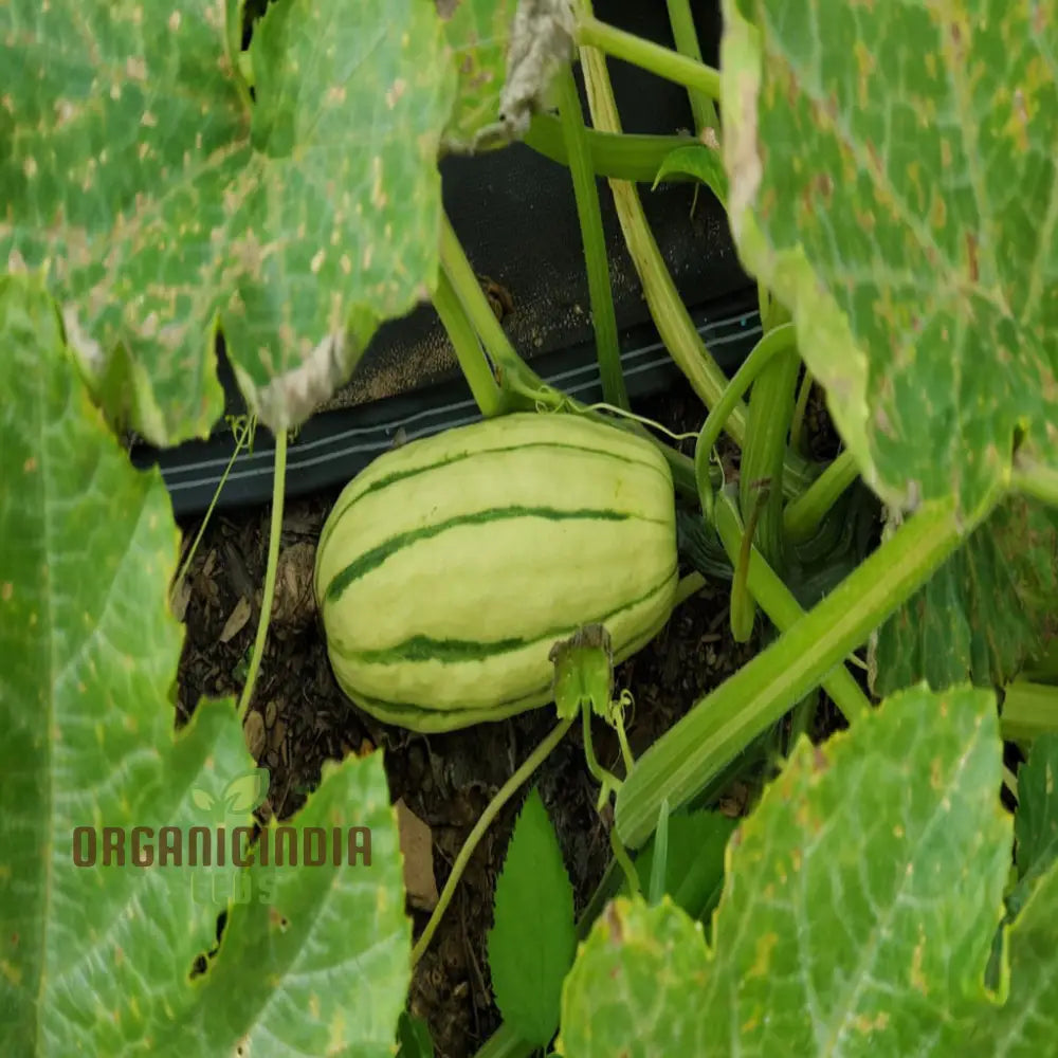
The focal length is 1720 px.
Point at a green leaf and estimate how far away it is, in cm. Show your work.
Pixel: (867, 885)
Opposite edges: (774, 1053), (971, 691)
Apparent span = √((971 − 774)² + (1053 − 691)²) = 412 px
Real span ≈ 9.7 cm
Depth = focal length × real span ÷ apparent span = 1720 × 9.7 ÷ 412 = 40.5 cm
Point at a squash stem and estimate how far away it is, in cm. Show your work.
Pixel: (790, 666)
Opposite edges: (619, 821), (997, 488)
Apparent span = √((997 − 619)² + (821 − 488)²) = 504 px
Real span ≈ 14.0 cm
Depth = focal length × real span ÷ apparent span = 1720 × 14.0 ÷ 504 = 47.8 cm
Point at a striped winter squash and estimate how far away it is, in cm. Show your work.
Pixel: (493, 563)
Opposite edges: (328, 649), (668, 474)
Apparent span = √((668 − 328)² + (649 − 474)²) = 382 px
Real span ≈ 13.2 cm
Depth = focal length × real span ÷ apparent span = 1720 × 13.2 ÷ 382 = 59.4 cm
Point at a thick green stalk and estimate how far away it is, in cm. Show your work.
Pixel: (654, 263)
Opposite edges: (581, 54), (736, 441)
Apparent span = √((736 − 581)² + (441 − 54)²) = 417 px
Real span ≈ 16.4 cm
Depth = focal length × real span ÷ apparent span = 1720 × 16.4 ÷ 417 = 67.6 cm
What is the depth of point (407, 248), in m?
0.40
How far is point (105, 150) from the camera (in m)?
0.45
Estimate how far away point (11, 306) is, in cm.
38.5
